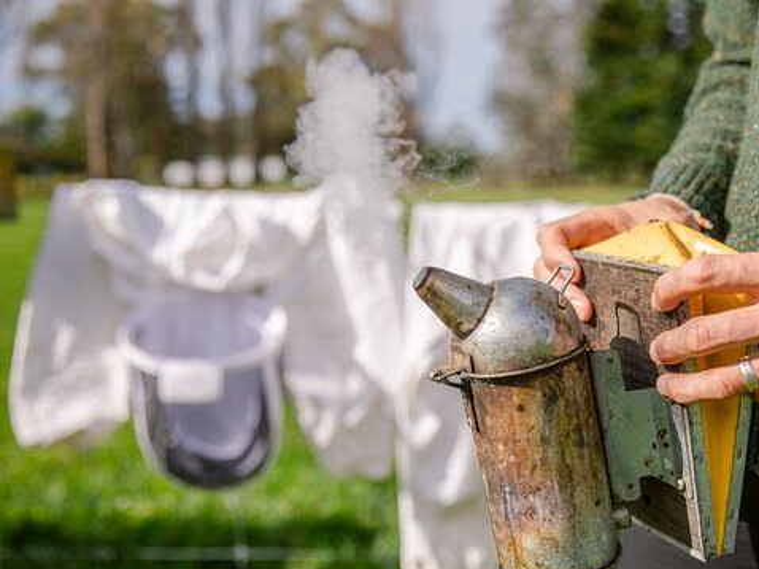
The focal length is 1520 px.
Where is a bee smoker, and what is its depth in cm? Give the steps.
Pixel: (585, 423)
Edge pixels: (432, 267), (702, 560)
Size in pixels = √((702 - 432)² + (560 - 267)²) = 398 px
True size ≈ 27.3 cm
Distance from the camera = focal length × true size / size in pixels = 1520 × 27.3 / 398 = 104.3 cm
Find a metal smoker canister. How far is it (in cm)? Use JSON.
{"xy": [531, 426], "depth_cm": 101.9}
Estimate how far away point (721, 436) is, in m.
1.062
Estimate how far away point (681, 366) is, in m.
1.029
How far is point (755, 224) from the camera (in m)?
1.158
